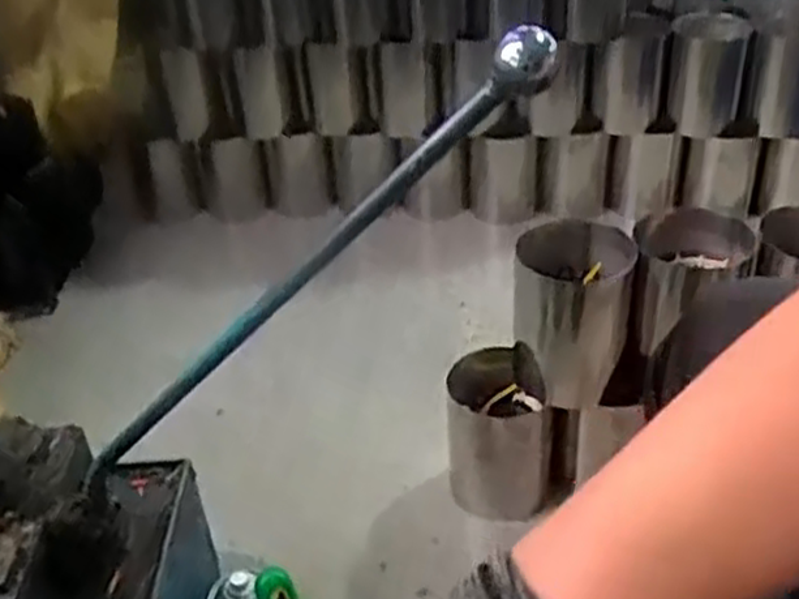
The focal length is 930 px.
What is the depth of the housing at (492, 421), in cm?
104.4
